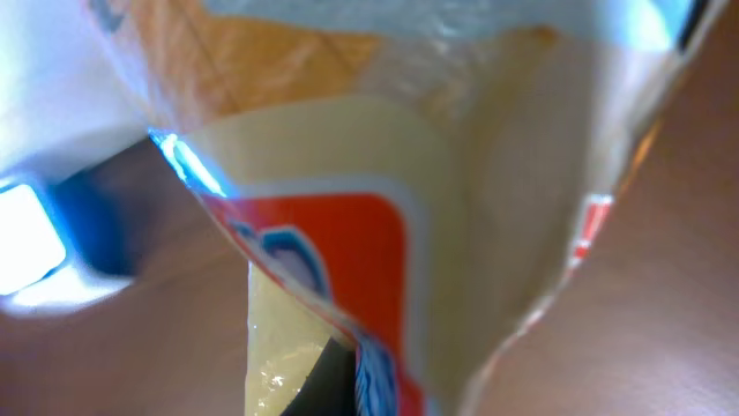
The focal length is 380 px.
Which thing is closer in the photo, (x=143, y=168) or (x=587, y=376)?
(x=587, y=376)

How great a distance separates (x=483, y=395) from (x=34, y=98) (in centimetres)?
43.9

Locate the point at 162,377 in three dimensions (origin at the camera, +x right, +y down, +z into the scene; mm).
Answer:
(-206, 173, 376)

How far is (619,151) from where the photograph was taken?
0.281 meters

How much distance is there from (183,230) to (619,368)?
0.400 metres

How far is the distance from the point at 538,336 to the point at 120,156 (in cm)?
45.1

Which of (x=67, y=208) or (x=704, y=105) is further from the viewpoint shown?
(x=67, y=208)

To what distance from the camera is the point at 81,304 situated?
0.400 meters

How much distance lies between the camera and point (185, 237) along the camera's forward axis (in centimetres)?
38.1

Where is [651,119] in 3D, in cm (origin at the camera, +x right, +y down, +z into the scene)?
(21.3, -6.5, 27.6)

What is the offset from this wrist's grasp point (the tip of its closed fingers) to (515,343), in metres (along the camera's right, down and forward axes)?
(0.117, 0.072, 0.196)

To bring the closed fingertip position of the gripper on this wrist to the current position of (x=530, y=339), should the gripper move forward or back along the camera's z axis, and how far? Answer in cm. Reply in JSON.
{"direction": "forward", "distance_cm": 19.4}

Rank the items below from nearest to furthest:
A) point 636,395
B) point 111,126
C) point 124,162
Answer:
point 636,395
point 111,126
point 124,162

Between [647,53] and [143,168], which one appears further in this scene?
[143,168]

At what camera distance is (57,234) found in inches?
13.44

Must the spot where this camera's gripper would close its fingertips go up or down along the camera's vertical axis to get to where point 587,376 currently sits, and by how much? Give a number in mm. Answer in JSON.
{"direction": "down", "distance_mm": 92}

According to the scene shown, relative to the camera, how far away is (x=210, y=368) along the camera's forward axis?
0.362 m

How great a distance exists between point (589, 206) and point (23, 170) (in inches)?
20.15

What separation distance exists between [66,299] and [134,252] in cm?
7.4

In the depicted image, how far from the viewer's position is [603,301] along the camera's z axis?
27.8 centimetres

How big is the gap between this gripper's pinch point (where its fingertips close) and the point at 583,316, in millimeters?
253

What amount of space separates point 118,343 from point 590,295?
453 millimetres

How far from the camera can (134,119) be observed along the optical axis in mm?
382

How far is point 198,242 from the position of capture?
14.81 inches

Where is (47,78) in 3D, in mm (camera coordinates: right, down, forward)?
(-255, -103, 297)

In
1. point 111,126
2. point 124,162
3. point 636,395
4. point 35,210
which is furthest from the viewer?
point 124,162

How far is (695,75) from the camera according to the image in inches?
10.81
